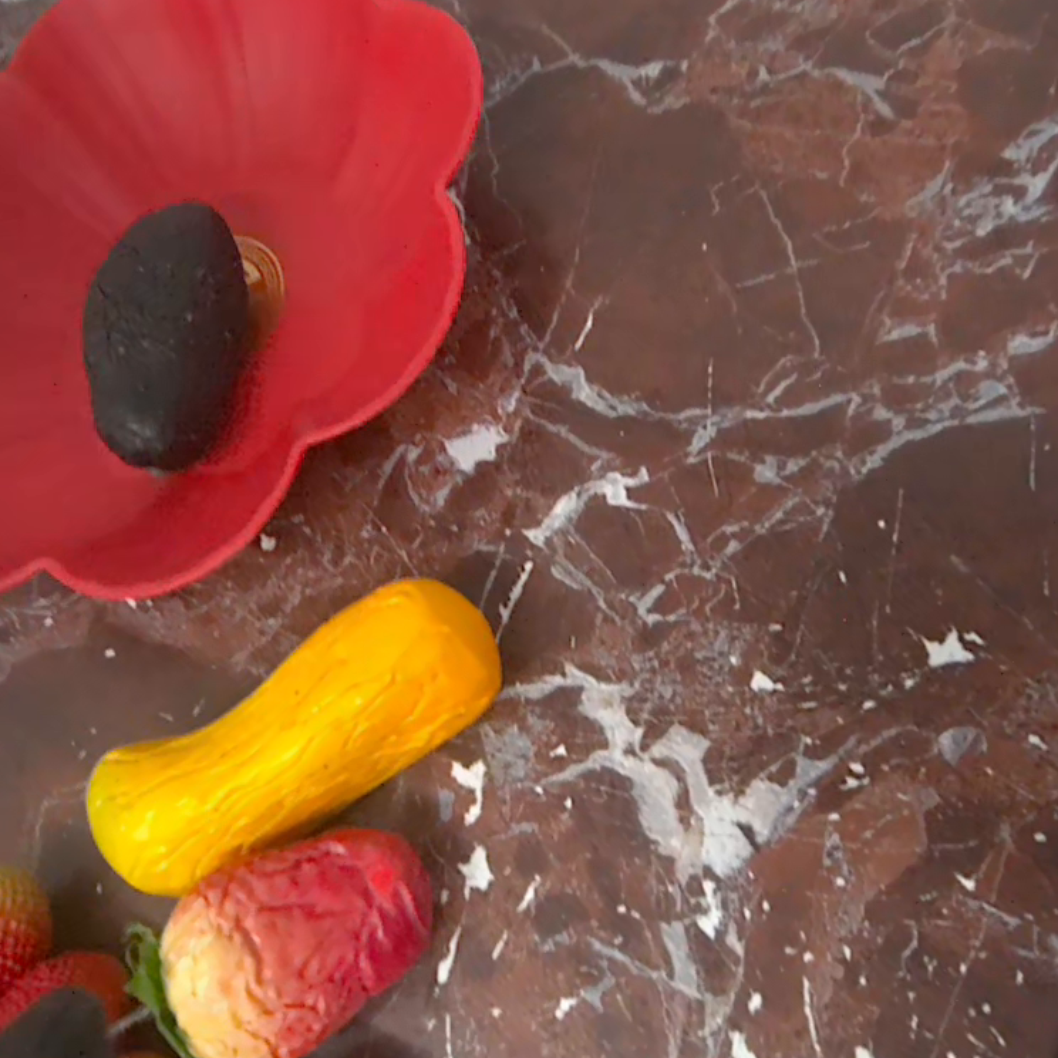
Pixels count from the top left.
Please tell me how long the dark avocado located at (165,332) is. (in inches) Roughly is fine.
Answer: roughly 3 in
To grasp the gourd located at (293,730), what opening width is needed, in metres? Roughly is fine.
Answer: roughly 0.04 m
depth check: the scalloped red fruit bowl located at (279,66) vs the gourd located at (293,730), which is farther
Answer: the scalloped red fruit bowl
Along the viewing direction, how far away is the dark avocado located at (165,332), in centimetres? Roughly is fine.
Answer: roughly 32 cm
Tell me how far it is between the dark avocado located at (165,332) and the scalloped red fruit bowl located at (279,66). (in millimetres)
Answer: roughly 125 mm
